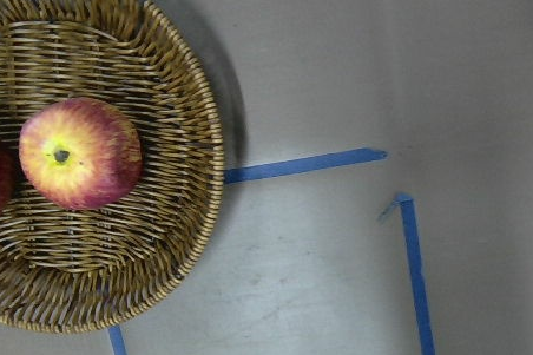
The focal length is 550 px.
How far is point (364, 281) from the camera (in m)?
0.410
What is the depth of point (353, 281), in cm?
41.0
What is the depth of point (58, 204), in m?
0.364
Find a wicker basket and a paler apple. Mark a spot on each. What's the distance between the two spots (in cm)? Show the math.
Wicker basket: pixel (54, 28), depth ≈ 37.1 cm
Paler apple: pixel (80, 156), depth ≈ 34.7 cm
Difference in the image plane ≈ 9.5 cm
Depth difference = 37.1 - 34.7 = 2.4 cm
Straight-line distance = sqrt(difference in the image plane^2 + depth difference^2) = sqrt(9.5^2 + 2.4^2) = 9.8 cm
